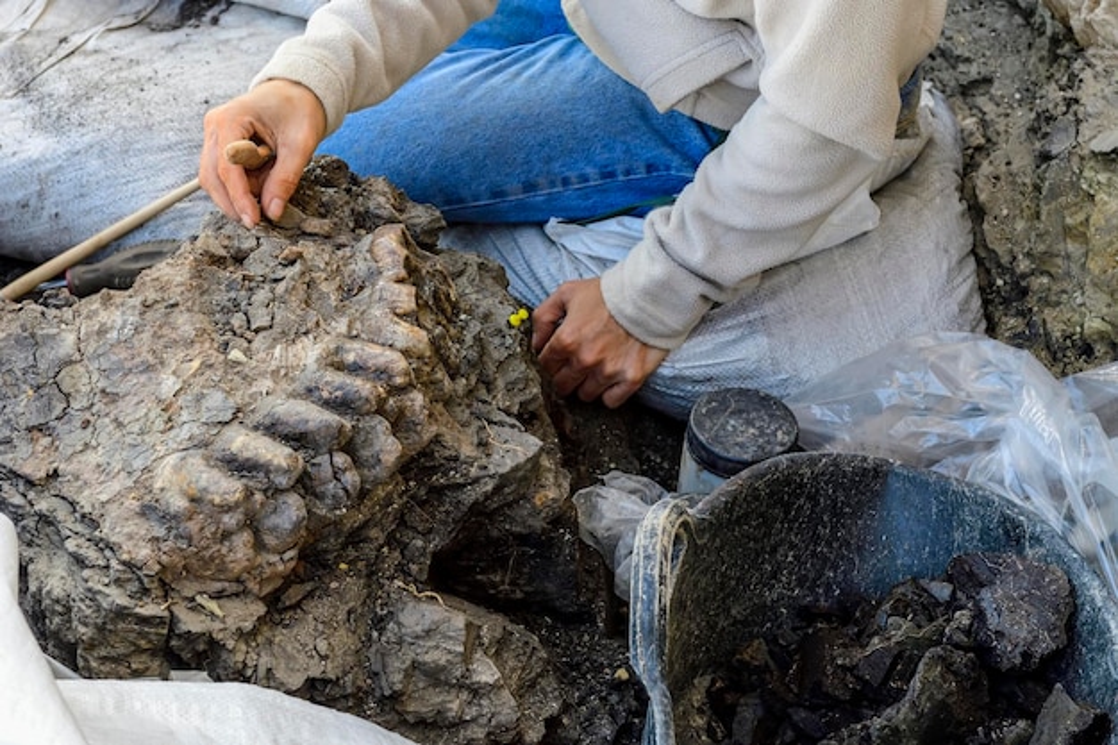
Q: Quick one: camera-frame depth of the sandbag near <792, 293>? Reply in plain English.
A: Estimated at 155 centimetres.
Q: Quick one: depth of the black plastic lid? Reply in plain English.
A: Estimated at 140 centimetres.
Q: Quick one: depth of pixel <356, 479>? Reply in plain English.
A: Estimated at 119 centimetres.
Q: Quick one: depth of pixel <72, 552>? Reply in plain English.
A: Estimated at 117 centimetres.
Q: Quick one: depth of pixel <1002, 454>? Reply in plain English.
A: Estimated at 140 centimetres.
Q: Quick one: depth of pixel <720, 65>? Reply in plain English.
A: Estimated at 140 centimetres.
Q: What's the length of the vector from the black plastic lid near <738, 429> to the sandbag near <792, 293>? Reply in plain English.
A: It's about 20 centimetres.
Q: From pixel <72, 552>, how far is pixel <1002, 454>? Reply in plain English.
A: I get 68 centimetres.
